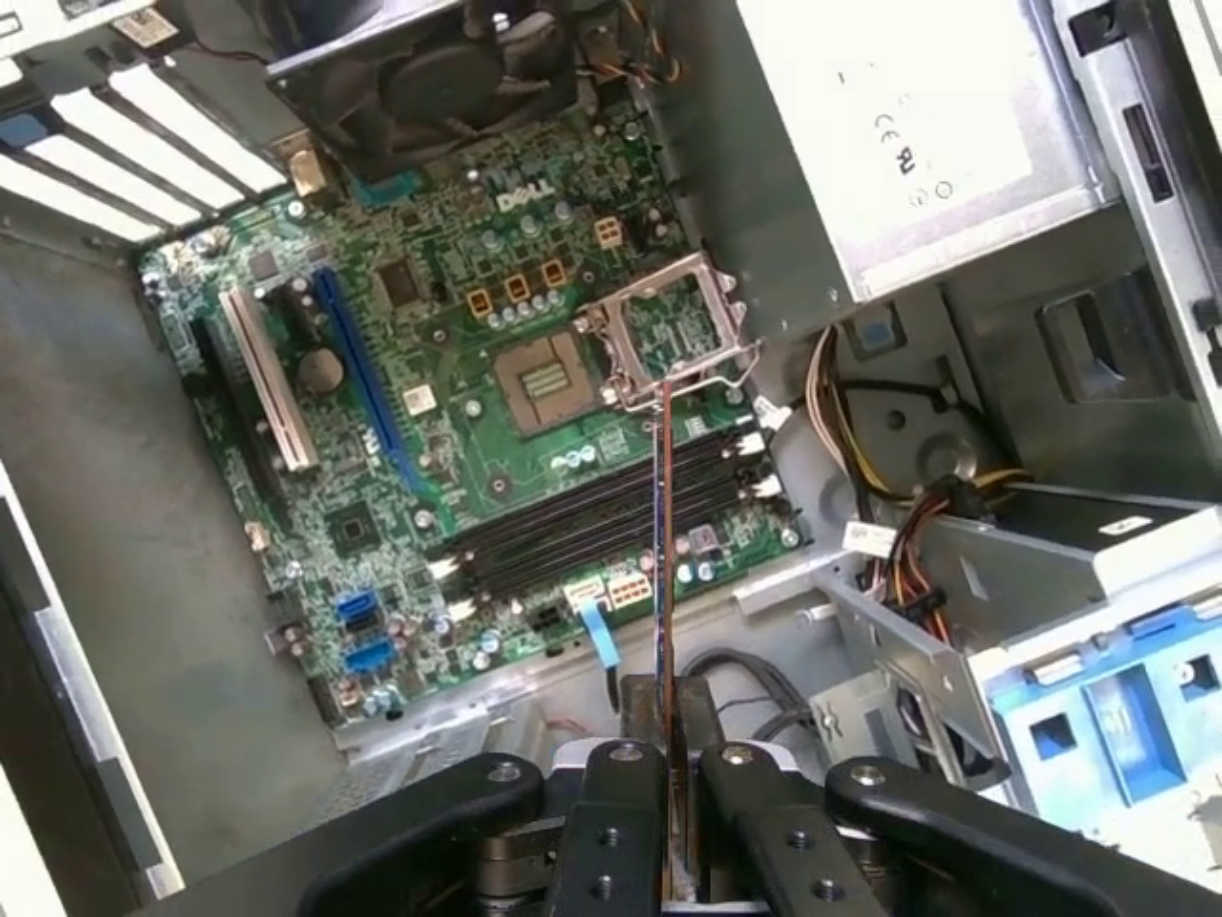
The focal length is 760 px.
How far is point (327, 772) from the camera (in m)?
0.347
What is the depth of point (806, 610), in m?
0.358
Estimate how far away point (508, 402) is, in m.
0.353
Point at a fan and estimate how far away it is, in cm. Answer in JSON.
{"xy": [413, 86], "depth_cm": 24.7}
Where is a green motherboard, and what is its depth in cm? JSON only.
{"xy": [417, 306], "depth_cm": 35.2}
